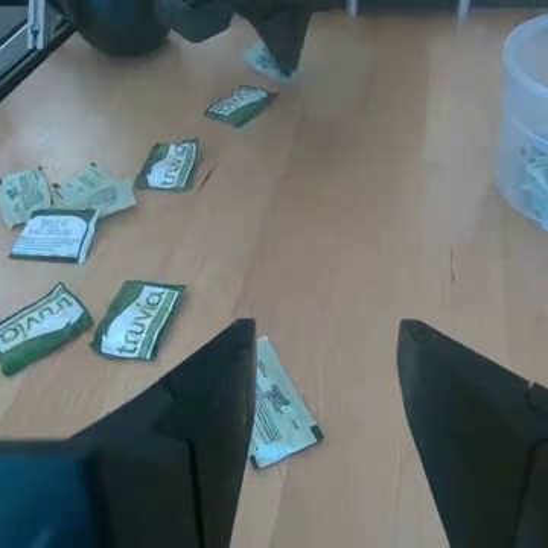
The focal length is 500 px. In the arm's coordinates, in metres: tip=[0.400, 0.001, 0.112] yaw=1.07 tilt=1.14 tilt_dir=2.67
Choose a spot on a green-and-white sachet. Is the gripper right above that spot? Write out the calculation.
Green-and-white sachet: pixel (146, 302)
Spot straight below the gripper: (327, 533)
Offset right in the picture ≈ -0.092 m
Offset up in the picture ≈ 0.118 m
Picture right, in the arm's axes = (cos(yaw), sin(yaw)) = (cos(1.07), sin(1.07)) = (0.480, 0.877)
Picture up, in the arm's axes = (-sin(yaw), cos(yaw)) = (-0.877, 0.480)
Move = offset right * picture right + offset up * picture up = -0.092 * (0.480, 0.877) + 0.118 * (-0.877, 0.480) = (-0.148, -0.024) m
Target = tip + move = (0.400, 0.001) + (-0.148, -0.024) = (0.252, -0.023) m
Distance to move = sqrt((-0.148)^2 + (-0.024)^2) = 0.150 m
Lined up (within 0.02 m)? 0.150 >= 0.02, so no
